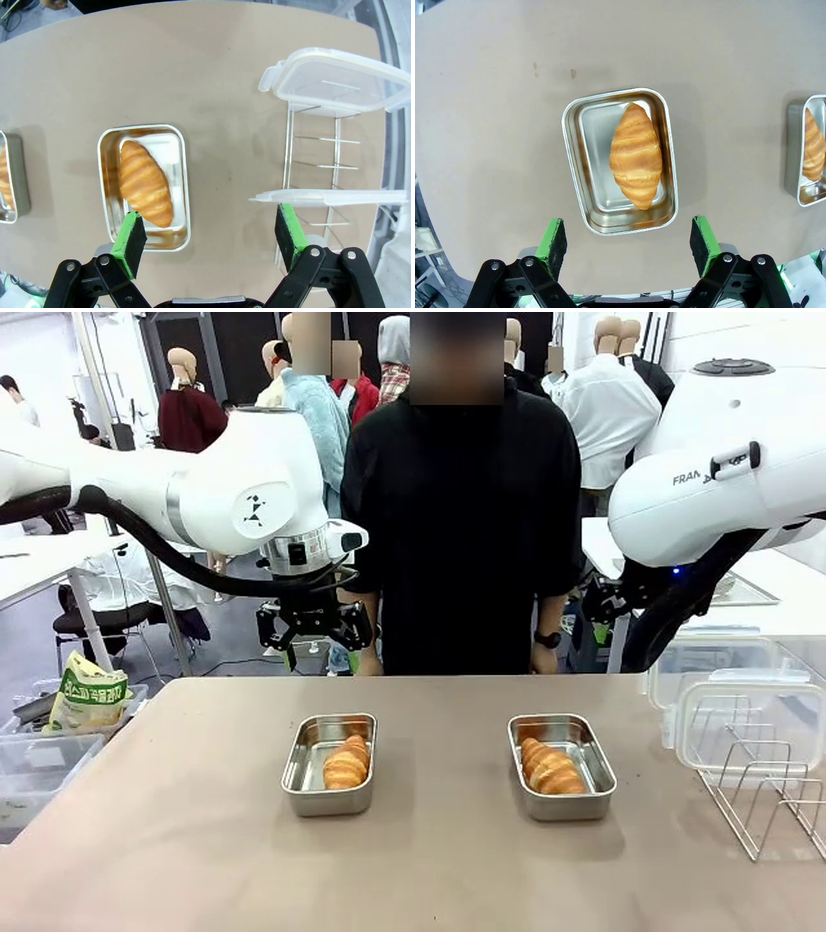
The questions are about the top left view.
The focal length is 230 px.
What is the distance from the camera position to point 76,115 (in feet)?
1.19

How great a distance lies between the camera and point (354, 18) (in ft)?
3.50

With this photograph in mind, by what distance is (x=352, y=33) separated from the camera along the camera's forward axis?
335 millimetres

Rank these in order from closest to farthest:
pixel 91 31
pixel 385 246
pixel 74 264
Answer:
pixel 74 264 → pixel 91 31 → pixel 385 246

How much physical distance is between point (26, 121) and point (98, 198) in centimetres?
22.2

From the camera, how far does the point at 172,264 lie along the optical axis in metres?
0.39

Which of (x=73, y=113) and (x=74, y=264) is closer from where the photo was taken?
(x=74, y=264)

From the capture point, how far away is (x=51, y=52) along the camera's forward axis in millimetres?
350

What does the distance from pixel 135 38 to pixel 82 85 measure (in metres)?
0.12

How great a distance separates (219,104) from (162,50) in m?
0.13

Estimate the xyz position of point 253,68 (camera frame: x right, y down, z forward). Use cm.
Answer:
(7.6, -14.3, 34.8)

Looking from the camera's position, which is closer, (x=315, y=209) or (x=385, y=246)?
(x=315, y=209)

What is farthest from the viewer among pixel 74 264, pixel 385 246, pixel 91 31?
pixel 385 246

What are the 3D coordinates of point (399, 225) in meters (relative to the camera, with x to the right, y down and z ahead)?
(1.224, 0.427, 1.065)

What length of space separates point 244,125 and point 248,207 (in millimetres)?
134

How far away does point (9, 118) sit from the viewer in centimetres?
36.5

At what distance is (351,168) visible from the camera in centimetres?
36.0

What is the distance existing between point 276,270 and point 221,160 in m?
0.23

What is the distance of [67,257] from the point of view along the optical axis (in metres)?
0.39

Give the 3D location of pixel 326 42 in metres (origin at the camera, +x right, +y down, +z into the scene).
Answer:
(0.214, -0.205, 0.339)

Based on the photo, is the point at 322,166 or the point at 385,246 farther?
the point at 385,246

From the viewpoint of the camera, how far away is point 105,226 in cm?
38.2

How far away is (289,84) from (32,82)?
18.12 inches
